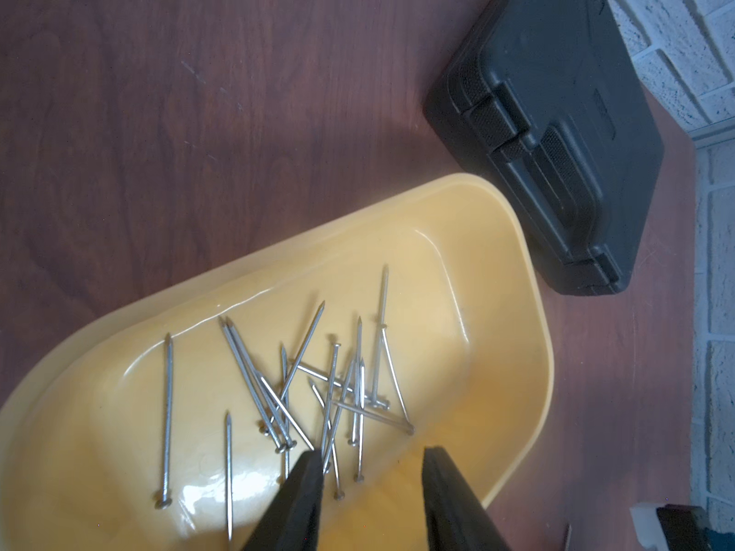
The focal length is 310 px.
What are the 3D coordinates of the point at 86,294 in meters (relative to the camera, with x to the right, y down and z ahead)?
(-0.125, 0.008, 0.140)

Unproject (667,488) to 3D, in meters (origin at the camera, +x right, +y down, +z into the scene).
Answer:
(0.474, 0.315, 0.465)

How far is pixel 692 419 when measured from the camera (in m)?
0.547

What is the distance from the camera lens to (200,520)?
0.507 feet

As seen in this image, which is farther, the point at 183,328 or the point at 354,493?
the point at 354,493

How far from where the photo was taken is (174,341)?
15.3 cm

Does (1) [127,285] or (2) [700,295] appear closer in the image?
(1) [127,285]

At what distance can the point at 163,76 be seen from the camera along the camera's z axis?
0.160 m

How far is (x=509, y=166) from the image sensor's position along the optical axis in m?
0.224

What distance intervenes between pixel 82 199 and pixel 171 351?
0.075m

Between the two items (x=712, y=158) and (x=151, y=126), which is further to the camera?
(x=712, y=158)

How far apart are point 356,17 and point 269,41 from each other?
69mm

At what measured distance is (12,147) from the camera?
0.133m

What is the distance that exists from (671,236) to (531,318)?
0.500 metres

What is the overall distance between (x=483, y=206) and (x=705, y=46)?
0.547 meters

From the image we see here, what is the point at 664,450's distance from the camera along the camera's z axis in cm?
46.2

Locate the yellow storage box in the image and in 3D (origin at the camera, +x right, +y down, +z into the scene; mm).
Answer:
(489, 381), at (89, 73, 221)

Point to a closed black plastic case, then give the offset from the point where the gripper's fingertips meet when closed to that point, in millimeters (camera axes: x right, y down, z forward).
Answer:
(556,143), offset (137, -143, 132)

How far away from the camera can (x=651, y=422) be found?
44.0 centimetres
